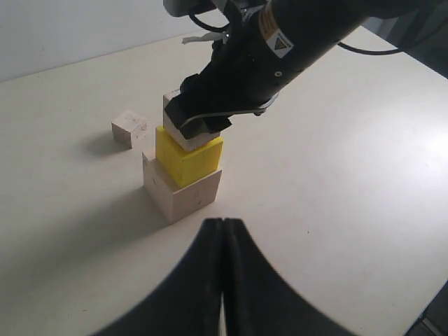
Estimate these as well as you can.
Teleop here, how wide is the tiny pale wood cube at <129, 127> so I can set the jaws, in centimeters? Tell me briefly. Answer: The width across the tiny pale wood cube at <129, 127> works out to 5.4 cm.
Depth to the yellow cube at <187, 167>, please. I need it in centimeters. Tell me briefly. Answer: The yellow cube at <187, 167> has a depth from the camera of 41.1 cm.
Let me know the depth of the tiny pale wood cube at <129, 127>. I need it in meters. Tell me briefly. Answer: Looking through the camera, the tiny pale wood cube at <129, 127> is about 0.548 m away.
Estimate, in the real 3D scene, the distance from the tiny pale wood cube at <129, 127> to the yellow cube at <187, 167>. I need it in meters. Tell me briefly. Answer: The tiny pale wood cube at <129, 127> and the yellow cube at <187, 167> are 0.182 m apart.
